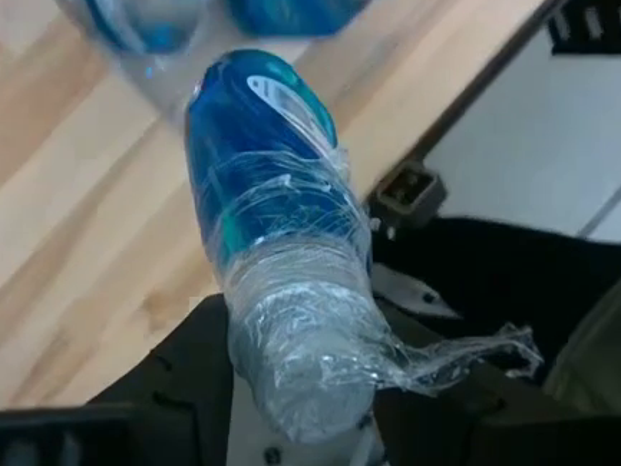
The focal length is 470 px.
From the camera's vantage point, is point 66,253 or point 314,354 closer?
point 314,354

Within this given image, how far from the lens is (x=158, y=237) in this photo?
0.394 metres

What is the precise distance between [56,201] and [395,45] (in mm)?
319

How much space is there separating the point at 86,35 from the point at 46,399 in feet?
1.001

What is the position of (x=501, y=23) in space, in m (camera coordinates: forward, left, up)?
(0.473, -0.184, 0.204)

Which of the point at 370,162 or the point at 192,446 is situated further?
the point at 370,162

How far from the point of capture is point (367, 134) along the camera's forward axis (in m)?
0.437

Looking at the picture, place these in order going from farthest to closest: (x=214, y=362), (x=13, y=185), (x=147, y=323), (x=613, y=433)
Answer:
1. (x=147, y=323)
2. (x=13, y=185)
3. (x=214, y=362)
4. (x=613, y=433)

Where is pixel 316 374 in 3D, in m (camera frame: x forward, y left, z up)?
(0.083, -0.001, -0.025)

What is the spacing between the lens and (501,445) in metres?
0.058

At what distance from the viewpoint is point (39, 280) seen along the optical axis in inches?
13.81

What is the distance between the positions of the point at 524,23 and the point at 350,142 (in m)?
0.223

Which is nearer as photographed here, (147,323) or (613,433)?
(613,433)

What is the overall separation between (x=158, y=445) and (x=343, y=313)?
0.166 ft

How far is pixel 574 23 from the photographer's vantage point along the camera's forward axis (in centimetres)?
73.3

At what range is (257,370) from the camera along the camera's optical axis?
8.5 centimetres

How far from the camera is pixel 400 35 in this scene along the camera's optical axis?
42.7cm

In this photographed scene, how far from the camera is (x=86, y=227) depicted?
0.358m

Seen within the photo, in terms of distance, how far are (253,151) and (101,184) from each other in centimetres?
27.0

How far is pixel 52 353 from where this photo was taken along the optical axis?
37.5 cm

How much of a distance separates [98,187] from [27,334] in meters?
0.137

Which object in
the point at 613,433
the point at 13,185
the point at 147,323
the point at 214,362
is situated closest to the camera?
the point at 613,433

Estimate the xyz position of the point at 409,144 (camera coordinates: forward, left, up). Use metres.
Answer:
(0.458, -0.093, 0.085)
